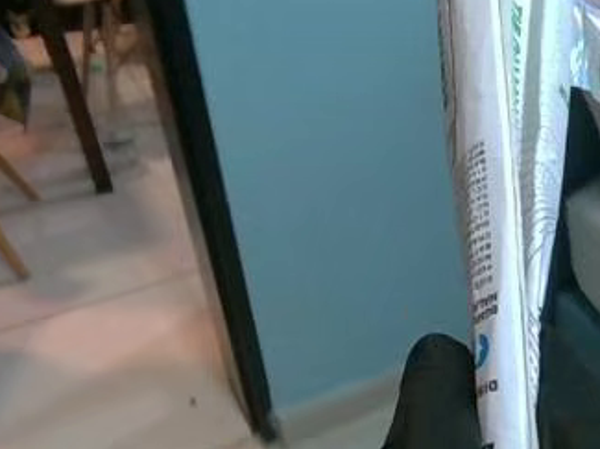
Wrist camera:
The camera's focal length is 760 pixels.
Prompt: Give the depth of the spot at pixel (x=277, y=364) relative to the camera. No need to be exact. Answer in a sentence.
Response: The range from the camera to the spot at pixel (x=277, y=364) is 45 inches.

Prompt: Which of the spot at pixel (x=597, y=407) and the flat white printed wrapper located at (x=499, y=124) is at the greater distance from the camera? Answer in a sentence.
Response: Checking the spot at pixel (x=597, y=407) against the flat white printed wrapper located at (x=499, y=124), the farther from the camera turns out to be the flat white printed wrapper located at (x=499, y=124).

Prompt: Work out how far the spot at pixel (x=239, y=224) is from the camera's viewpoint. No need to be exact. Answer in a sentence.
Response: From the viewpoint of this photo, the spot at pixel (x=239, y=224) is 40 inches away.

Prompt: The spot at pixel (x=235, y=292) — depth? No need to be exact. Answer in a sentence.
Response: The depth of the spot at pixel (x=235, y=292) is 42 inches.

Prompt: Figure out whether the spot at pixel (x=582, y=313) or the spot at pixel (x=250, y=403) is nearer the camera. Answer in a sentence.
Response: Comparing how far the spot at pixel (x=250, y=403) and the spot at pixel (x=582, y=313) are from the camera, the nearer is the spot at pixel (x=582, y=313).

